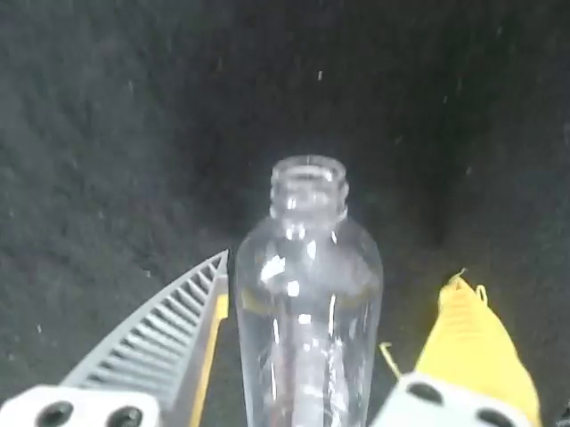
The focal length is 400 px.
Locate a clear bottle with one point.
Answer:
(306, 302)

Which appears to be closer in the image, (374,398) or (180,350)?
(180,350)

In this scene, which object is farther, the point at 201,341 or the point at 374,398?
the point at 374,398

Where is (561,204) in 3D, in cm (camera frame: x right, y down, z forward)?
(9.3, -0.1, 13.1)

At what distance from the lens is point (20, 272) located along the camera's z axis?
0.444ft

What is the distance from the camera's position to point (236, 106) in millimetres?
115

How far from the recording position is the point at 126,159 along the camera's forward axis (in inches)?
4.74

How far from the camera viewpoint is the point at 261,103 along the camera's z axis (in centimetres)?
11.5

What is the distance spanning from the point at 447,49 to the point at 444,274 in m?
0.07

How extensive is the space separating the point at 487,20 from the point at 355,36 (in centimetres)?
3.5

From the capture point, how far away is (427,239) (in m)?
0.14

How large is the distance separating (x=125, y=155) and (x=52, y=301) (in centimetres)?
6.2

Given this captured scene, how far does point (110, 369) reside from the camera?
82 millimetres

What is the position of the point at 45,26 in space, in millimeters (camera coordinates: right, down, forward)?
(-59, -47, 105)

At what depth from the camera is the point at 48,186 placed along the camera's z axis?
0.12 m

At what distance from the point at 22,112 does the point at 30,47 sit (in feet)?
0.06

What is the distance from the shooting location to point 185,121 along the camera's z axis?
116 millimetres

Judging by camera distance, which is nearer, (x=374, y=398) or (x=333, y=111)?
(x=333, y=111)
